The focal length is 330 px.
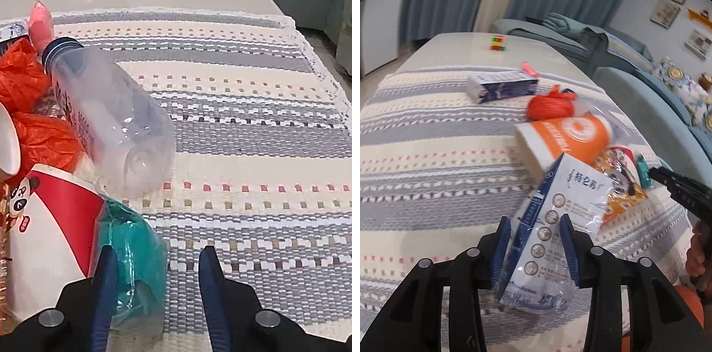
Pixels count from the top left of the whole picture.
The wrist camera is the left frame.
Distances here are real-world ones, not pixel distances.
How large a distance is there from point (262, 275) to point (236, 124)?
0.127m

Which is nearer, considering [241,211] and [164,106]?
[241,211]

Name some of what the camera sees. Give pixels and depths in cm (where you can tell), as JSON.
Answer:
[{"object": "orange plastic bag", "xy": [13, 84], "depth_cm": 21.3}, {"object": "clear plastic bottle", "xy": [113, 122]}, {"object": "teal wrapper", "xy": [134, 253], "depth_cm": 13.1}, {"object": "striped cloth", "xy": [267, 164], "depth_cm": 22.7}]

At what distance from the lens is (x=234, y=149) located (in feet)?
0.775

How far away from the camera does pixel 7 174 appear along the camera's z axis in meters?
0.161

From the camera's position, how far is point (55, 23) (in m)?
0.394

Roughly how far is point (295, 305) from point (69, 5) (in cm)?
50.4

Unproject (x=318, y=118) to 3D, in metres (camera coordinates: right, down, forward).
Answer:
(0.126, -0.051, 0.265)

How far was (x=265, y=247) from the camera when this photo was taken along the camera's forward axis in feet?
0.602

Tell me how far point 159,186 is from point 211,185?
0.035 meters

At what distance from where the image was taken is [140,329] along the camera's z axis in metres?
0.141

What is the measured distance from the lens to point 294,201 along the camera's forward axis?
206 mm

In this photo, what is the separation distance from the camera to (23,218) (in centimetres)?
14.3

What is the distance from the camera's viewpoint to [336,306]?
158 millimetres

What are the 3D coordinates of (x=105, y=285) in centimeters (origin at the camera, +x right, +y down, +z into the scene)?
(-2.2, 3.4, 9.6)

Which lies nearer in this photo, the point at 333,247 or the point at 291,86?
the point at 333,247

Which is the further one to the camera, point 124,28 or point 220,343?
point 124,28

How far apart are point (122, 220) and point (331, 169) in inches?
6.53
